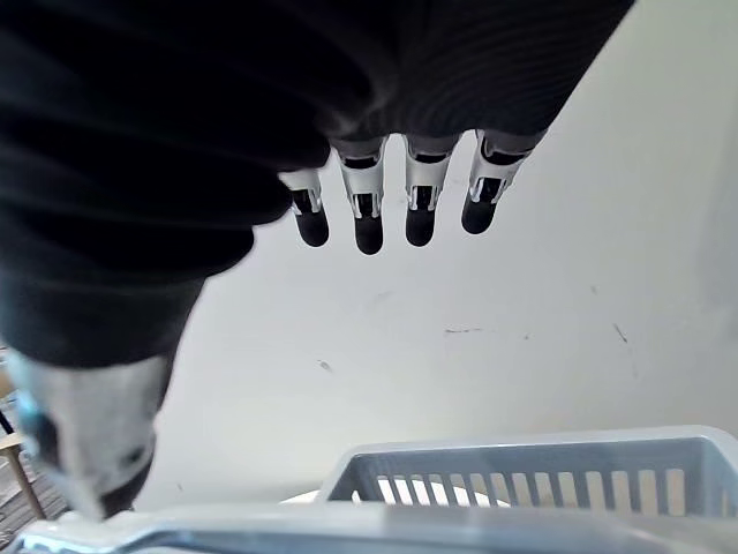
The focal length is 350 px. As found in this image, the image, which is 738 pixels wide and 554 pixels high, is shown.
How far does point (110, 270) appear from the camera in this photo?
0.060 metres

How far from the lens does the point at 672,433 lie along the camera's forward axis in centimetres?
21.7

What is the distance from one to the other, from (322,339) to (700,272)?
0.496 m

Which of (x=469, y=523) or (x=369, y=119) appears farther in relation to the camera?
(x=469, y=523)

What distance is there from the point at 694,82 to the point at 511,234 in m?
0.234

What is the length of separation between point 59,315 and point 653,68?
52.7 cm

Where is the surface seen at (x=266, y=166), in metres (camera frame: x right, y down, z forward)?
(-0.017, -0.023, 0.065)

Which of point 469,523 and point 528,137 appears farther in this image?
point 469,523

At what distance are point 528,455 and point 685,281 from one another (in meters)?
0.344

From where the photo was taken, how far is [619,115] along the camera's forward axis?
0.380 m

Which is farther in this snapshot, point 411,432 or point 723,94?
point 411,432

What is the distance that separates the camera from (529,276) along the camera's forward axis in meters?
0.456

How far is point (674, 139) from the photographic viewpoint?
37.7cm

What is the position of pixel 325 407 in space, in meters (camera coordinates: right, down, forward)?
(-0.057, 0.197, 0.585)

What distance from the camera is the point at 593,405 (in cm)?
50.0

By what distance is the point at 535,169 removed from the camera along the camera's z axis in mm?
412

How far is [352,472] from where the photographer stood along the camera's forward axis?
11.69 inches

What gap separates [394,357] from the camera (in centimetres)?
53.2

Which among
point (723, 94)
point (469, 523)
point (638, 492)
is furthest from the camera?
point (723, 94)

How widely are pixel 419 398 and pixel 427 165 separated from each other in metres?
0.472

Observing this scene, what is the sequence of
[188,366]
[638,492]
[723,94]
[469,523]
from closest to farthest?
[469,523] → [638,492] → [723,94] → [188,366]

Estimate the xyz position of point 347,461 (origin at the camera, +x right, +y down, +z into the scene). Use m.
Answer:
(-0.010, 0.145, 0.297)

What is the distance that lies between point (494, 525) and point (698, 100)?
478 millimetres
